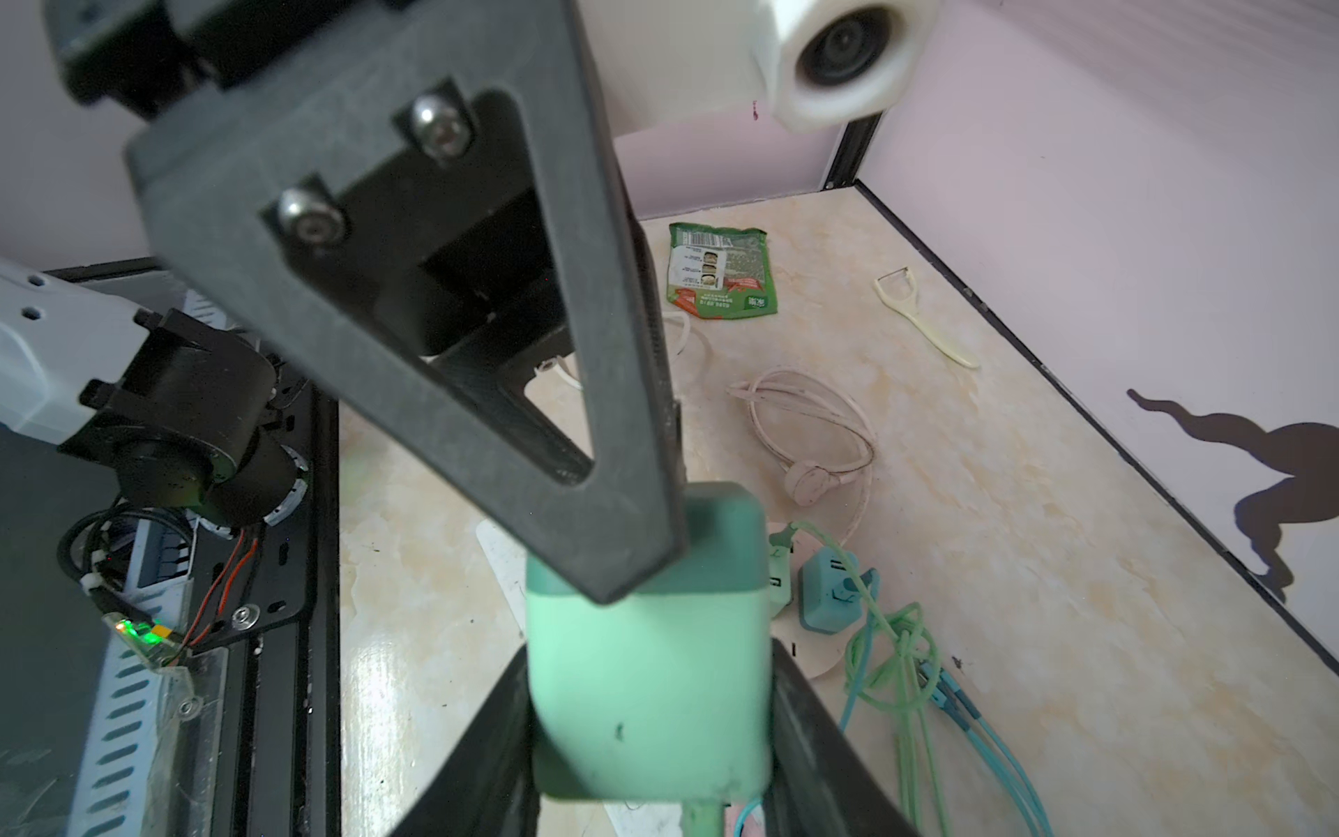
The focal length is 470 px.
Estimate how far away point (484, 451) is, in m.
0.06
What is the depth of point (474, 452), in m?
0.06
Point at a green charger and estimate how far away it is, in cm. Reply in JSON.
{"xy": [648, 669], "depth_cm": 7.6}
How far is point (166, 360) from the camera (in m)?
0.26
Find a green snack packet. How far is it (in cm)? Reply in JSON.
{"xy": [718, 283], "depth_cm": 54.6}
